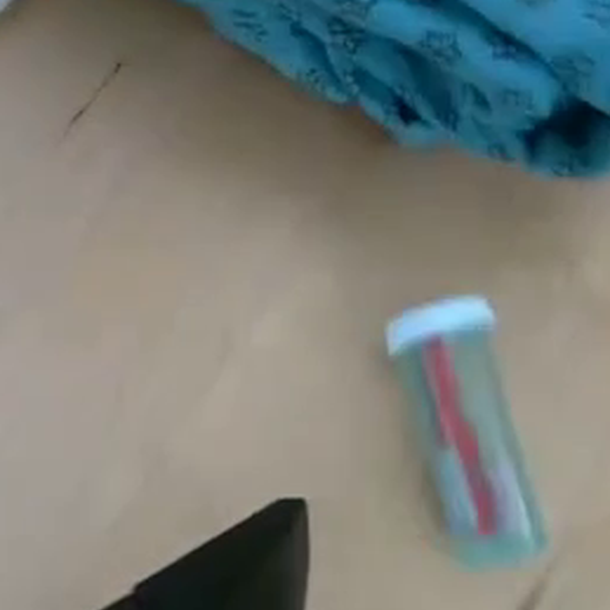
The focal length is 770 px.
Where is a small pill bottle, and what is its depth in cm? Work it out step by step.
Position in the image: (441, 330)
Endpoints: (433, 301), (495, 565)
Apparent span = √((495 - 433)² + (565 - 301)²) = 271 px
Physical span ≈ 7.3 cm
Distance = focal length × physical span / apparent span = 770 × 7.3 / 271 = 20.7 cm
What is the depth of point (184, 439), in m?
0.196
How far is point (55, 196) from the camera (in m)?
0.197
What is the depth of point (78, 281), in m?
0.195
